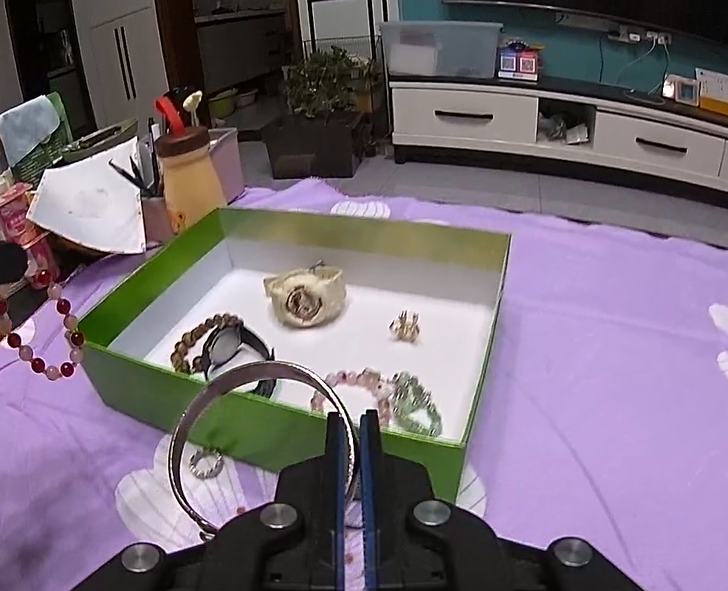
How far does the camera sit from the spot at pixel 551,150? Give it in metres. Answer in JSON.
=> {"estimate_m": 1.662}
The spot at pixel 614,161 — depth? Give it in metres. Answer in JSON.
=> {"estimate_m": 1.591}
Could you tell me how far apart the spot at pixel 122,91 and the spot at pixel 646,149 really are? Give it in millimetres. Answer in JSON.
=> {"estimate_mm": 2967}
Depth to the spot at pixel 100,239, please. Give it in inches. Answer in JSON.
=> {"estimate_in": 17.8}
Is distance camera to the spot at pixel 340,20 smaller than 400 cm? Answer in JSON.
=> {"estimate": true}
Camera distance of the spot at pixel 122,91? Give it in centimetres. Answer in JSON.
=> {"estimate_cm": 245.4}
